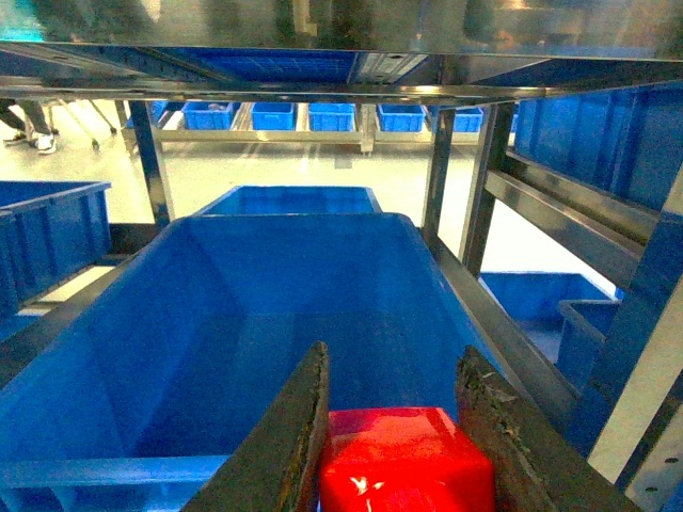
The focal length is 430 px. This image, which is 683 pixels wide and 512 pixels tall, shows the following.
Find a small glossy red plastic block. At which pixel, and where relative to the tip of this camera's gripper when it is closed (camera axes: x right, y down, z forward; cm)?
[406,464], offset (0.1, 1.1, -2.8)

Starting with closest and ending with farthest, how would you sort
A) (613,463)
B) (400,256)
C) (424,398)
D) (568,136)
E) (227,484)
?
(227,484) < (613,463) < (424,398) < (400,256) < (568,136)

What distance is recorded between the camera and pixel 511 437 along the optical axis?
0.070m

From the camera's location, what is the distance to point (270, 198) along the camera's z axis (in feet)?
3.368

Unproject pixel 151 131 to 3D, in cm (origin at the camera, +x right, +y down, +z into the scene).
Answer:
(-42.2, -29.1, 91.8)

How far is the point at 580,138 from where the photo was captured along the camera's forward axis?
2.376 ft

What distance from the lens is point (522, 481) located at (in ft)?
0.212

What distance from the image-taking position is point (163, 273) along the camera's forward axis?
0.499 meters

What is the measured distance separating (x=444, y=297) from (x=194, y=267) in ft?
1.179

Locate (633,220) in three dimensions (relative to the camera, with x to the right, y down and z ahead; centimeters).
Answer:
(35.8, -5.8, 53.1)

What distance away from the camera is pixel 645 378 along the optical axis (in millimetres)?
320

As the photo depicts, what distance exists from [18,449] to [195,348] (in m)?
0.312

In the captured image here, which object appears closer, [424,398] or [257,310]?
[424,398]

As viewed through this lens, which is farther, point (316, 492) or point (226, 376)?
point (226, 376)

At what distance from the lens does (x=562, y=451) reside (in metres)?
0.068

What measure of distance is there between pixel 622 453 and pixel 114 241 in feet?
3.568

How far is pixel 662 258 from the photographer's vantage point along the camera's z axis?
0.298m

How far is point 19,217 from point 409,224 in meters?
0.659
